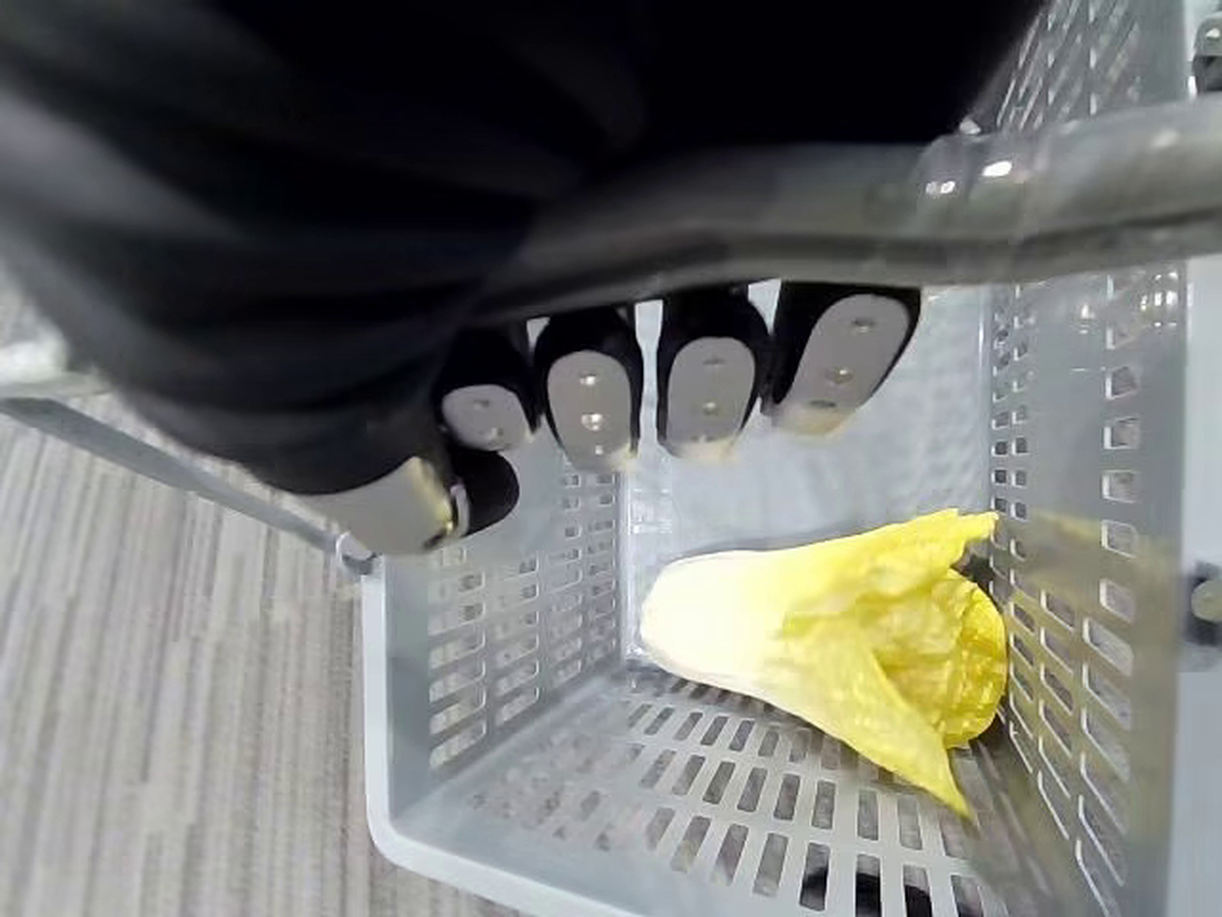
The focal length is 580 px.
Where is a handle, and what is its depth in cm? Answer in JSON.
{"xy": [1070, 165], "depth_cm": 5.0}
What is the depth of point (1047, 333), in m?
0.19
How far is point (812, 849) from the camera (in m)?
0.21
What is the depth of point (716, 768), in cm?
25.4
